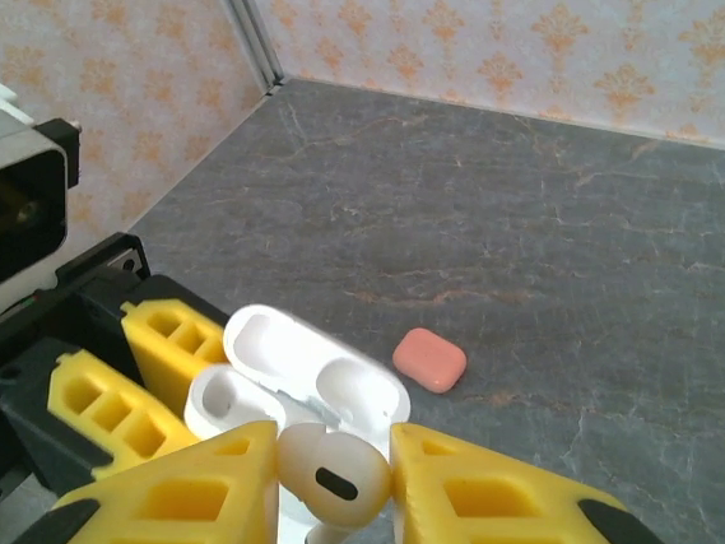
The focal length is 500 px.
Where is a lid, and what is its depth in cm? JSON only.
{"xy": [275, 348], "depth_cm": 15.1}
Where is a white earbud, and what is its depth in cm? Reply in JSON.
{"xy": [338, 473], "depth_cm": 8.2}
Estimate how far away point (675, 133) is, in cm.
53.8
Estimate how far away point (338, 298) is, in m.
0.516
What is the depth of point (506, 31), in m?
0.574
